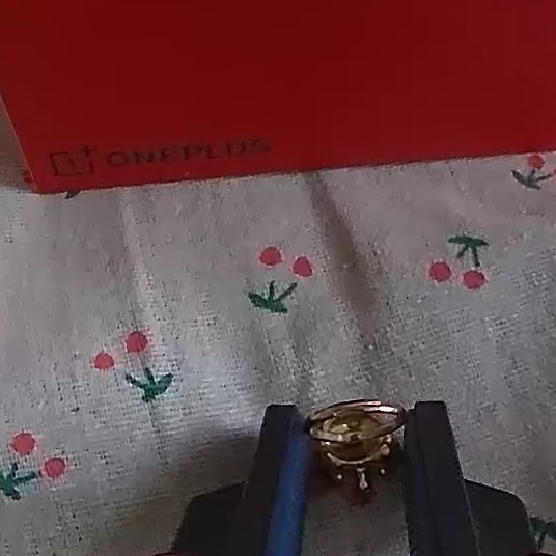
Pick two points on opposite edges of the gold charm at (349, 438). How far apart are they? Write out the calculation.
Physical size ≈ 1.4 cm
Edges: (335, 482), (363, 400)
Apparent size = √((363 - 335)² + (482 - 400)²) = 87 px
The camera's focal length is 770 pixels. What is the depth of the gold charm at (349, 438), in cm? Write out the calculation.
Depth = focal length · physical size / apparent size = 770 · 1.4 / 87 = 12.4 cm
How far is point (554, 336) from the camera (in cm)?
13.4
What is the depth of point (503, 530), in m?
0.089
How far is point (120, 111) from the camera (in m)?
0.122
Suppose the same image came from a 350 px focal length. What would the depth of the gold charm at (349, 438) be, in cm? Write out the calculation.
Depth = focal length · physical size / apparent size = 350 · 1.4 / 87 = 5.6 cm
